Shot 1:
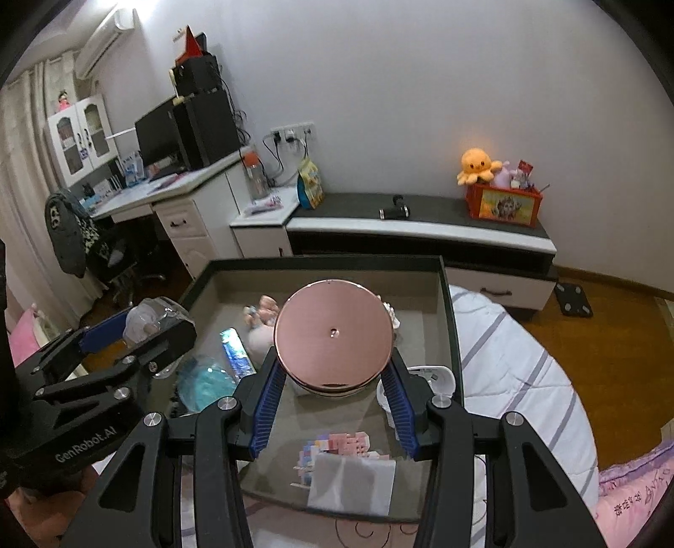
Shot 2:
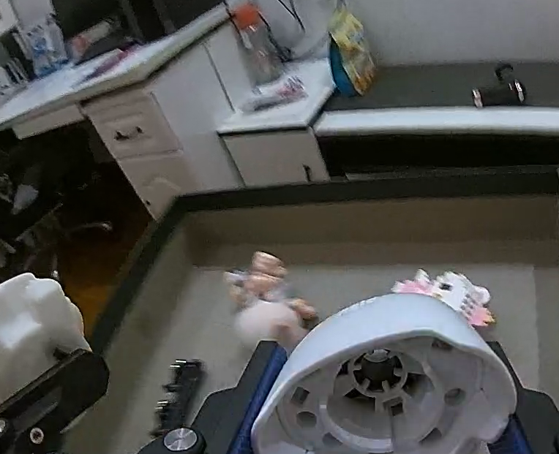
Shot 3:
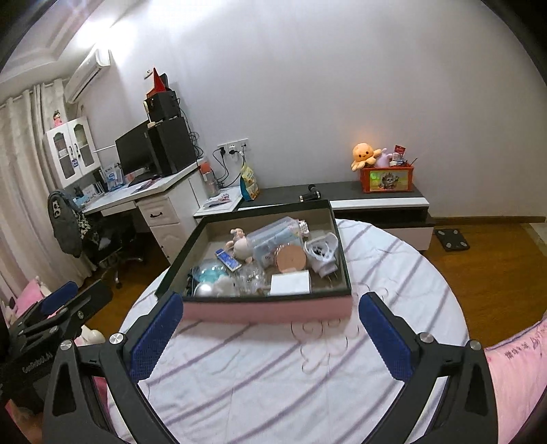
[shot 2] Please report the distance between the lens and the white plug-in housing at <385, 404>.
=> Roughly 9 cm from the viewpoint.
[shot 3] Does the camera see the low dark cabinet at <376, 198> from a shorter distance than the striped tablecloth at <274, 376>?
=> nope
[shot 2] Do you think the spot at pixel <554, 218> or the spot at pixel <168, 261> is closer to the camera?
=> It looks like the spot at pixel <554, 218> is nearer.
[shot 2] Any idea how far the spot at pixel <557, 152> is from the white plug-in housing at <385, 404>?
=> Looks like 95 cm.
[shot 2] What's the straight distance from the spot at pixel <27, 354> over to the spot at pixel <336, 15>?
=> About 125 cm, straight-line.
